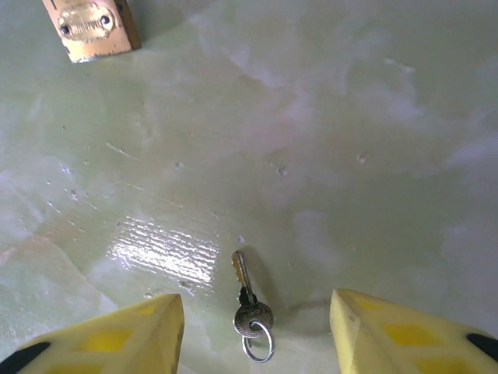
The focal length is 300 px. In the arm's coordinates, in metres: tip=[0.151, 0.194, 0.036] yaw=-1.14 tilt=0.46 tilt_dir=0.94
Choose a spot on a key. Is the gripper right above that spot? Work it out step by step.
Key: pixel (249, 299)
Spot straight below the gripper: (272, 277)
Gap right in the picture ≈ -0.009 m
Gap up in the picture ≈ -0.008 m
Picture right, in the arm's axes = (cos(yaw), sin(yaw)) = (cos(-1.14), sin(-1.14)) = (0.418, -0.909)
Picture up, in the arm's axes = (-sin(yaw), cos(yaw)) = (0.909, 0.418)
Move = gap right × picture right + gap up × picture up = -0.009 × (0.418, -0.909) + (-0.008) × (0.909, 0.418) = (-0.011, 0.005) m
New position = tip + move = (0.151, 0.194) + (-0.011, 0.005) = (0.140, 0.199) m
Length of the move = √((-0.011)² + 0.005²) = 0.012 m
Lined up (within 0.02 m)? 0.012 < 0.02, so yes
